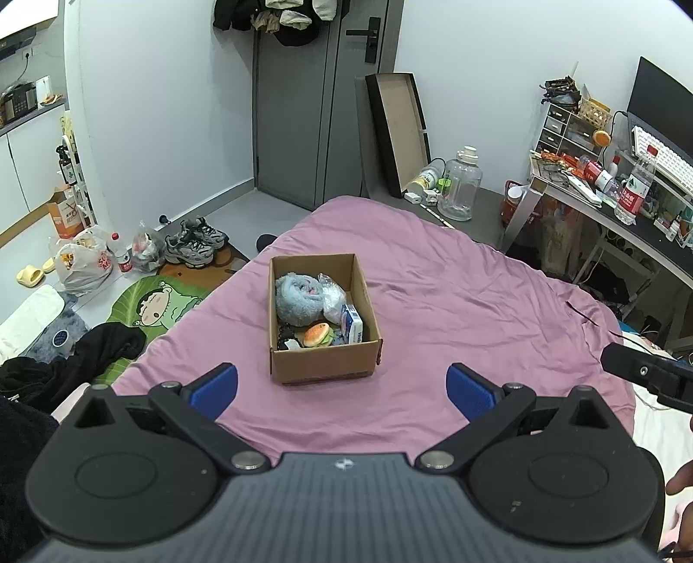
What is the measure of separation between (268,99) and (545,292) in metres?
1.496

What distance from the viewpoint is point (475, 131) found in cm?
102.2

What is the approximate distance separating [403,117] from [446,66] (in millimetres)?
277

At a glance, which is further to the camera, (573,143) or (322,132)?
(322,132)

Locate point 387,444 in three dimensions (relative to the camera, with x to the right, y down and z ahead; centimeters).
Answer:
(5.9, 20.9, 39.4)

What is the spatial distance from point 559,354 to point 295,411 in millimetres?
509

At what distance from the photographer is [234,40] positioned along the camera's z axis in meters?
1.122

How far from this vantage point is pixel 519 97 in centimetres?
84.9

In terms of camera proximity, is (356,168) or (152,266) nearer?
(152,266)

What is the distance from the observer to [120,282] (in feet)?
3.767

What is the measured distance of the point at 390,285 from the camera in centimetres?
62.7

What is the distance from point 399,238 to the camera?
74.3 cm

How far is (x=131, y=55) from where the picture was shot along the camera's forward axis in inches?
30.45

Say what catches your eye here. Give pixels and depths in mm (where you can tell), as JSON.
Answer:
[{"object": "crinkled clear bag", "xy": [332, 297]}, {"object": "fluffy grey-blue plush", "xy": [299, 299], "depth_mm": 498}, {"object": "pink bedspread", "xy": [455, 303], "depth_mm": 610}, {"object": "open cardboard box", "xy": [323, 364], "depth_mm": 437}, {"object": "burger toy", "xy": [318, 334], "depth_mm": 476}, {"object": "blue-white carton", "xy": [352, 323], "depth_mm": 468}]

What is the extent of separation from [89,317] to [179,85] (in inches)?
40.97

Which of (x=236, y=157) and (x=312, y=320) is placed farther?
(x=236, y=157)

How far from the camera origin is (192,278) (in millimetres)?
1215

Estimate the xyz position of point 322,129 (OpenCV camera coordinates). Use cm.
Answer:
(-9.8, -73.6, 136.1)
